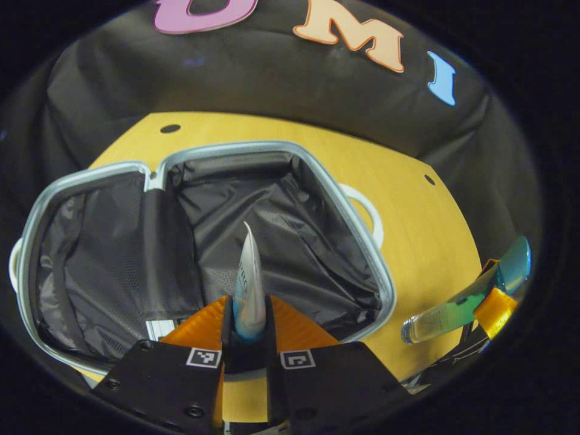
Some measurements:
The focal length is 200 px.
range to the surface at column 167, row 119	40.5 cm.
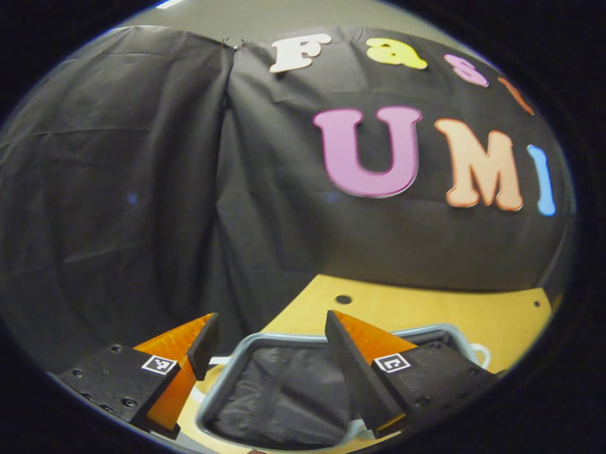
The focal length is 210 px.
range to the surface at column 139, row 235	46.2 cm.
